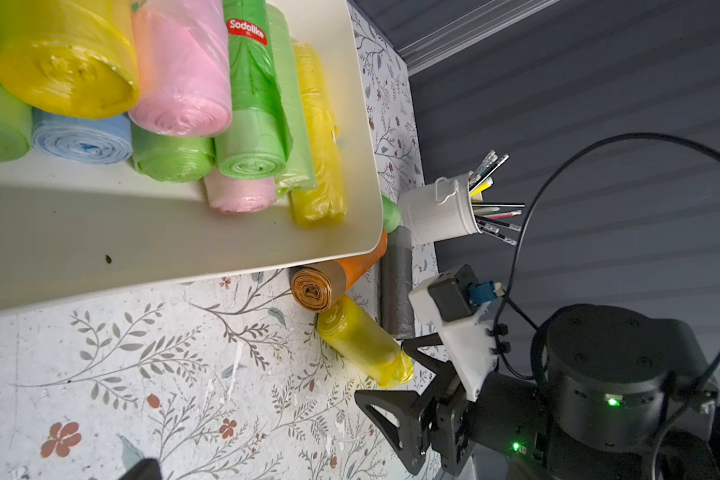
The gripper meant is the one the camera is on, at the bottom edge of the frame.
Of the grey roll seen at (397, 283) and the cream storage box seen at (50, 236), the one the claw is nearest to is the cream storage box.
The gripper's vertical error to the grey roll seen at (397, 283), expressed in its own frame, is 0.130 m down.
